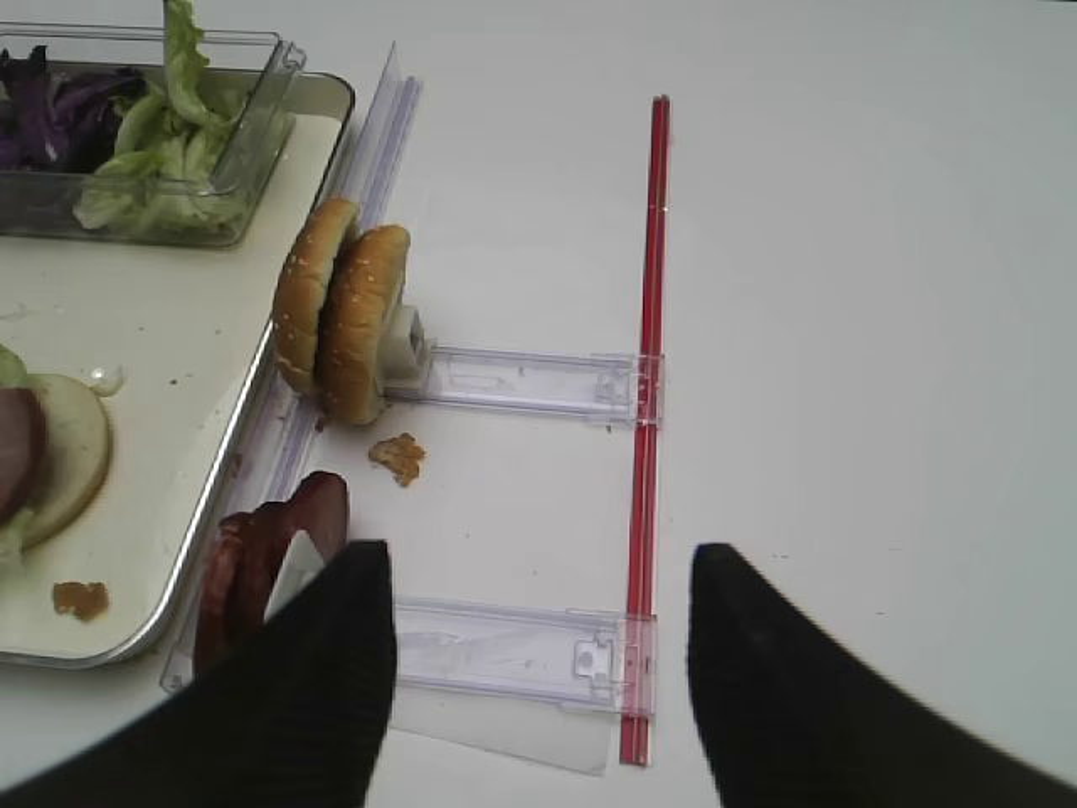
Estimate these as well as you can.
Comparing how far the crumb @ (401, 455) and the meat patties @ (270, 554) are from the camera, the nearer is the meat patties.
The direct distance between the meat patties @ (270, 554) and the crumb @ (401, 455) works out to 9.4 centimetres.
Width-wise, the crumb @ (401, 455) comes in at 2.5 centimetres.
